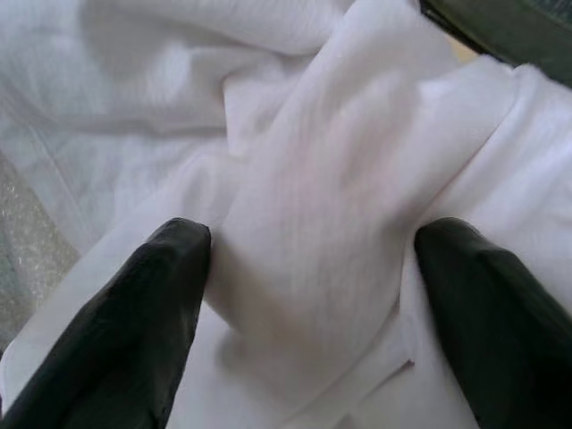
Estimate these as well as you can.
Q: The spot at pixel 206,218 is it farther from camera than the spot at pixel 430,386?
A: Yep
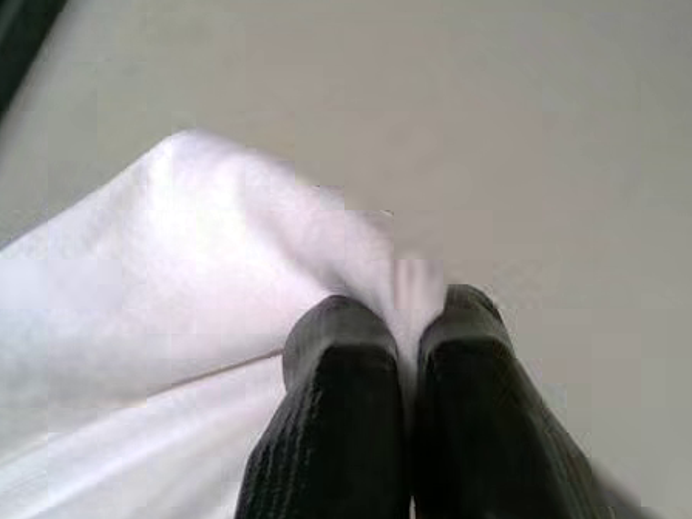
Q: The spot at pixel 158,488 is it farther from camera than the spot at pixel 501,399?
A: Yep
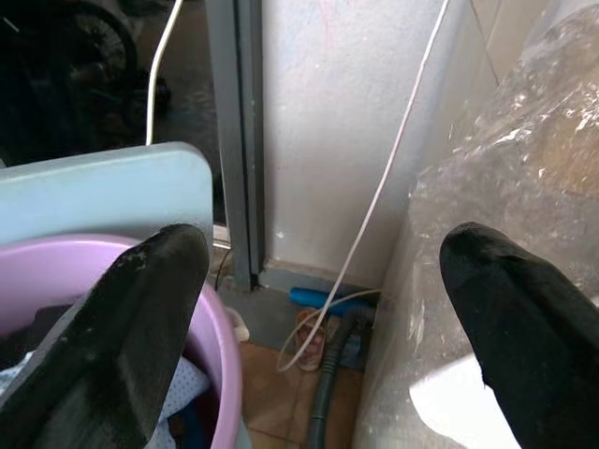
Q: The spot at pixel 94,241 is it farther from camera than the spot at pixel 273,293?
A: Nope
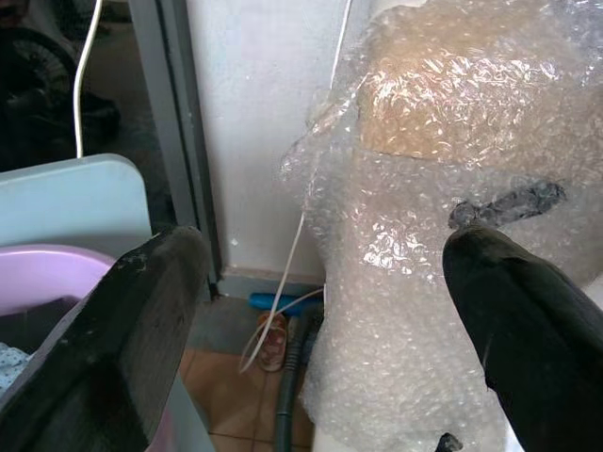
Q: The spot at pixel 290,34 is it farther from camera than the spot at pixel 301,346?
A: Nope
